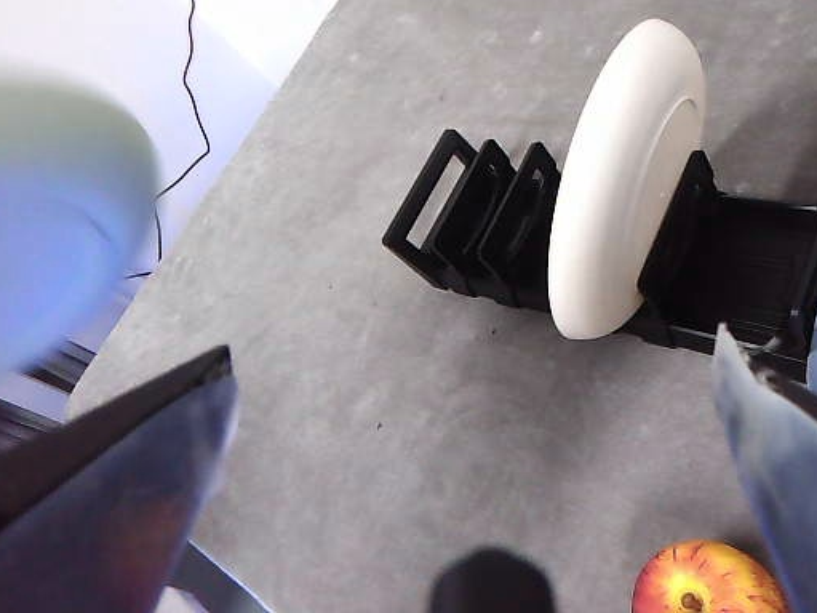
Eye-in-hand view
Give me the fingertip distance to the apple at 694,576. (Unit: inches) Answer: 11.3in
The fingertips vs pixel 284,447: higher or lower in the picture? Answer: higher
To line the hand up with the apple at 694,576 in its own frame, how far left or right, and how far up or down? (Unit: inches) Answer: right by 4.2in, then down by 8.6in
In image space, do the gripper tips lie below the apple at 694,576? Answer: no
